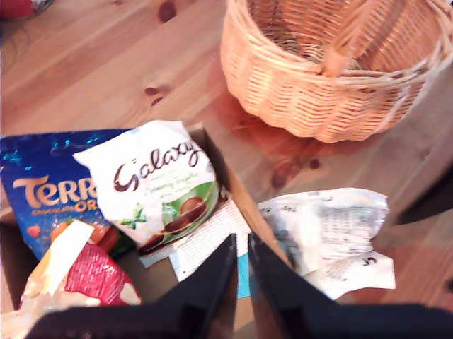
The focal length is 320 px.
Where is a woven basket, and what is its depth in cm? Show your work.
Position in the image: (297, 92)
Endpoints: (224, 71), (439, 71)
Size in pixels = 439 − 224 = 215 px
Real size ≈ 19.9 cm
Depth = focal length × real size / size in pixels = 320 × 19.9 / 215 = 29.6 cm
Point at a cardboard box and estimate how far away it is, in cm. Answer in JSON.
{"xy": [228, 186], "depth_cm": 33.2}
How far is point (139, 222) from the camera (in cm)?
27.2
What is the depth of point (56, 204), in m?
0.25
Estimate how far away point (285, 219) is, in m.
0.30
